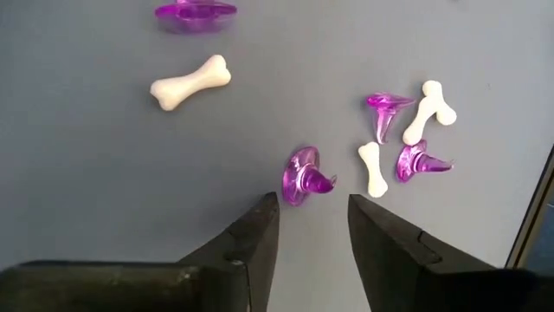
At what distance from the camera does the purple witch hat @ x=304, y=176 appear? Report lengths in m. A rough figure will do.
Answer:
The depth is 0.11 m.
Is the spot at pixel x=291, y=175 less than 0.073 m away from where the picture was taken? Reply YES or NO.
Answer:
NO
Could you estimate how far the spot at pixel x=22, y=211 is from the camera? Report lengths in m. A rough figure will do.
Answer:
Roughly 0.08 m from the viewpoint.
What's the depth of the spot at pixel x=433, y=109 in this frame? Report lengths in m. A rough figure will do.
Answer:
Roughly 0.14 m from the viewpoint.
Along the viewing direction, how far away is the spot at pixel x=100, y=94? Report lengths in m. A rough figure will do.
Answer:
About 0.08 m from the camera.
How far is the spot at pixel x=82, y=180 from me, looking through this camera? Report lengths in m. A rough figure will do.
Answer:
That's 0.08 m.
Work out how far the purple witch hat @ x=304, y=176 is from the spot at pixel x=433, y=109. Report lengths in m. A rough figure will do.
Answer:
approx 0.08 m
